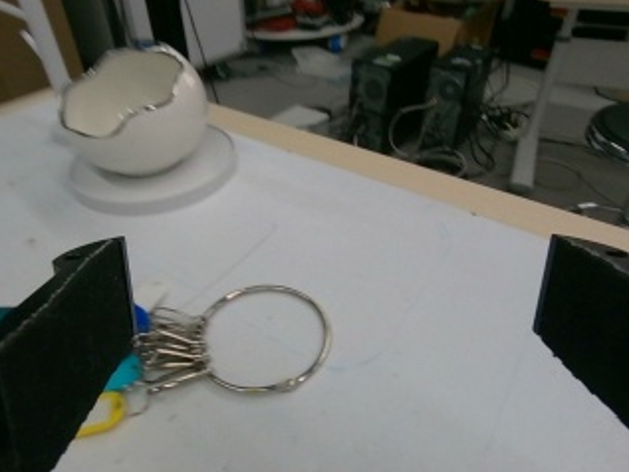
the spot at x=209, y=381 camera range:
255 mm
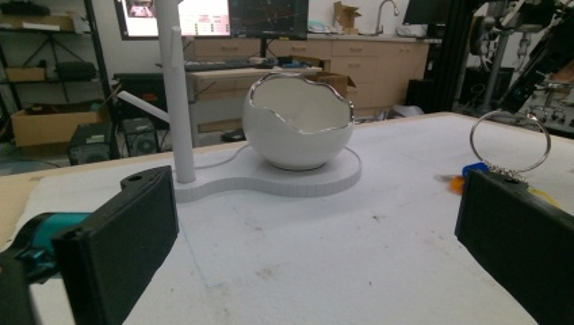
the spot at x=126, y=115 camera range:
2540 mm
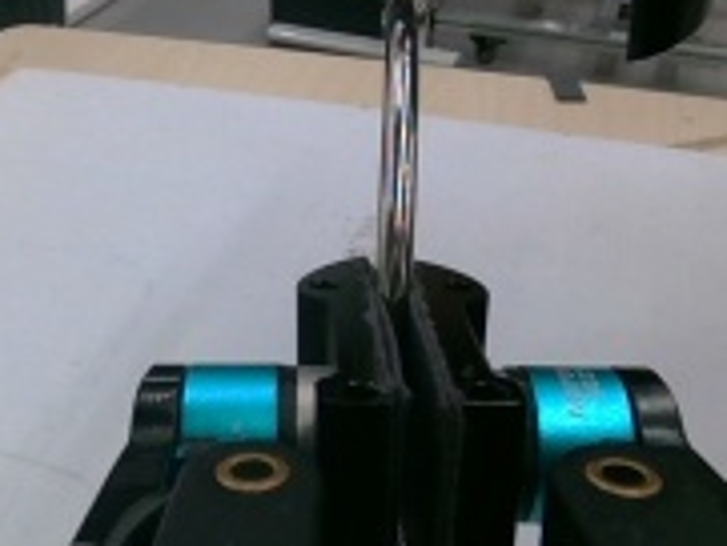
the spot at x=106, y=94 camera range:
582 mm
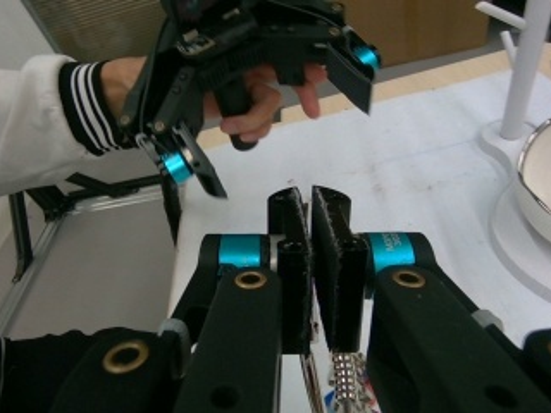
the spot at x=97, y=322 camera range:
1203 mm
